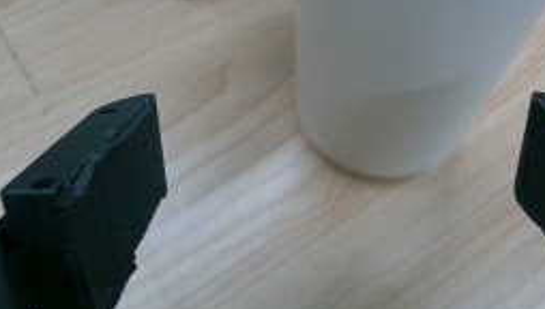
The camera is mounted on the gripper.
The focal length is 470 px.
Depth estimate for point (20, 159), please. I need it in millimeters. roughly 171mm
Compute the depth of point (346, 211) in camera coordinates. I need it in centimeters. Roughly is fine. roughly 16cm
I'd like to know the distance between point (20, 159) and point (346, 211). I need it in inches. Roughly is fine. roughly 5in
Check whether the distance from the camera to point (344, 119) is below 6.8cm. no
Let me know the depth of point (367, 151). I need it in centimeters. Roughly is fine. roughly 15cm
